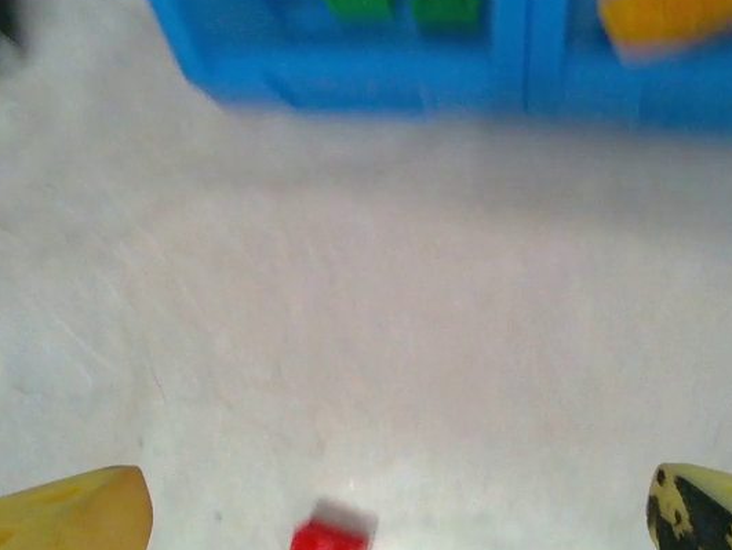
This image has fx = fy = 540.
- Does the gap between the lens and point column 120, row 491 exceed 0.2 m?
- no
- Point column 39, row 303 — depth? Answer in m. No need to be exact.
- 0.33 m
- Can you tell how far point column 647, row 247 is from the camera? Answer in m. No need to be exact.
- 0.24 m
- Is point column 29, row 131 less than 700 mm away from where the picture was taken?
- yes
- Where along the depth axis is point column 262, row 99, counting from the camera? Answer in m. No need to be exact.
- 0.27 m
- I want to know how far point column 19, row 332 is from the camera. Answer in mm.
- 333 mm
